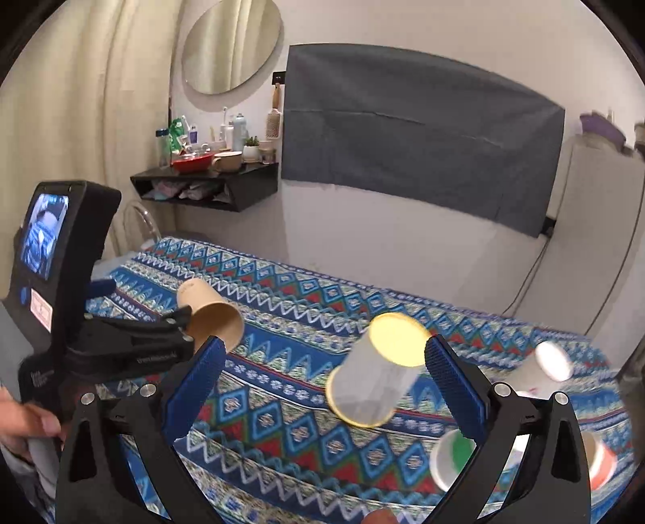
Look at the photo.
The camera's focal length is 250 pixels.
need distance the green-banded cup near (453, 458) to pixel (460, 335)
I need it in m. Reply in plain English. Going straight from the green-banded cup near (453, 458) to pixel (460, 335) covers 0.196 m.
need distance pixel (322, 367) to pixel (203, 450)
I need it in m. Reply in plain English. Going straight from pixel (322, 367) to pixel (203, 450) covers 0.152 m.
need distance pixel (265, 442) to pixel (477, 193)
I need it in m. Reply in plain English. Going straight from pixel (265, 442) to pixel (477, 193) covers 0.991 m.
need distance pixel (256, 418) to pixel (421, 295)
I need it in m. Reply in plain English. Going straight from pixel (256, 418) to pixel (421, 295) covers 1.002 m.
What's the depth to the green-banded cup near (453, 458), in m? Reply in plain English. From the viewpoint of this photo, the green-banded cup near (453, 458) is 0.135 m away.
Pixel (477, 193) closer than pixel (203, 450)? no
